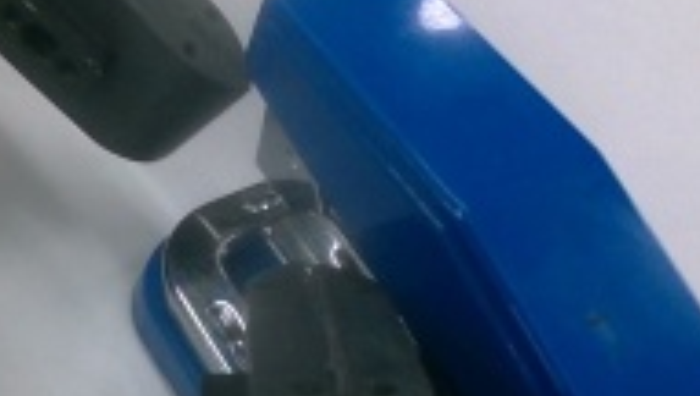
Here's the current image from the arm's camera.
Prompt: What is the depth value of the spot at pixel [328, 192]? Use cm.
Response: About 9.8 cm.

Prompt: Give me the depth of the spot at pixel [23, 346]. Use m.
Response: Depth: 0.124 m.

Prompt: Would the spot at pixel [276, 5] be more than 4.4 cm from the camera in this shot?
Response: Yes.

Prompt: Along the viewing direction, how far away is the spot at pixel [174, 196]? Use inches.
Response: I'd estimate 6.0 in.

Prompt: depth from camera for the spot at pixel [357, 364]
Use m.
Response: It's about 0.077 m away.

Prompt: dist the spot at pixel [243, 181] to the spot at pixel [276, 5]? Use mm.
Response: It's about 61 mm.

